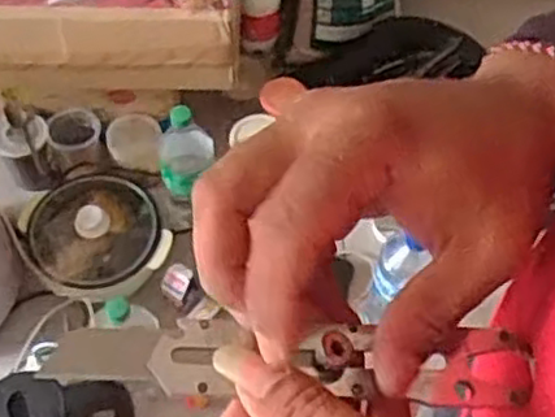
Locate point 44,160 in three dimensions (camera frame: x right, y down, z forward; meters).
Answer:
(-0.366, -0.075, 1.344)

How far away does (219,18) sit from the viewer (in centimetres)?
110.6

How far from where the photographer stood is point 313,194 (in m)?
0.249

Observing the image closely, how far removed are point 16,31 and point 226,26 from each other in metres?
0.271

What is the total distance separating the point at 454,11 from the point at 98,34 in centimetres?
74.2

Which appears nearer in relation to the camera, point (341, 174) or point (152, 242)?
point (341, 174)

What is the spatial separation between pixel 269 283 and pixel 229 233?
28 mm

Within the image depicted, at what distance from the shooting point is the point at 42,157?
52.76 inches

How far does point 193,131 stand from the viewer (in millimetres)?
1308

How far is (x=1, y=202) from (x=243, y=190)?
1237 mm

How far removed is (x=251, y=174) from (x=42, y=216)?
3.558 ft

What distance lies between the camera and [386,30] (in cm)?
154.9

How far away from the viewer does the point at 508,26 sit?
5.248ft

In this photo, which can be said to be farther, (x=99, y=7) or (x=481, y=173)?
(x=99, y=7)

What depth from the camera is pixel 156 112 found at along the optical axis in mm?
1374

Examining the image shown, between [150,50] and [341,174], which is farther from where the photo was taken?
[150,50]

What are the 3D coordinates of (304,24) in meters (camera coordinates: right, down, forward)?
(0.047, -0.317, 1.467)

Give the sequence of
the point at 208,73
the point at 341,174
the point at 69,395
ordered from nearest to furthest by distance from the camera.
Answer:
the point at 341,174 < the point at 69,395 < the point at 208,73

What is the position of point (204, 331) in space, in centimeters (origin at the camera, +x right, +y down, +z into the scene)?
(-2.4, 4.1, 28.3)

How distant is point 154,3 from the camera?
1.102m

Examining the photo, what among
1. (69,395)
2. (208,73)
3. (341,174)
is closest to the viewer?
(341,174)

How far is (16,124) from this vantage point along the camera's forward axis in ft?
4.433

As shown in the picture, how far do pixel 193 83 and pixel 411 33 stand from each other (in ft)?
1.755
